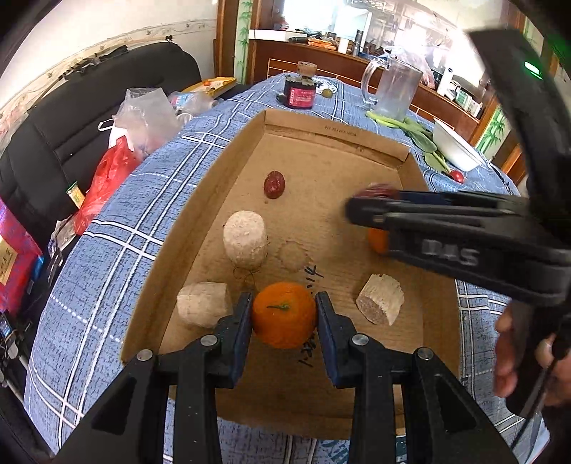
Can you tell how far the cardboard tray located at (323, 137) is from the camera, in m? 0.262m
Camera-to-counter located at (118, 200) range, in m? 0.166m
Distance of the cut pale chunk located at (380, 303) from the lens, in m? 0.122m
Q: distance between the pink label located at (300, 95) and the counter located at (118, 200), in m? 0.323m
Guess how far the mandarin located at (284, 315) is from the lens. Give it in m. 0.098m
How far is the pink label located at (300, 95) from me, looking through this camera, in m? 0.319m
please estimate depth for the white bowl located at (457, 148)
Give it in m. 0.292m
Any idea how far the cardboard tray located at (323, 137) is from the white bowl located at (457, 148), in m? 0.281m
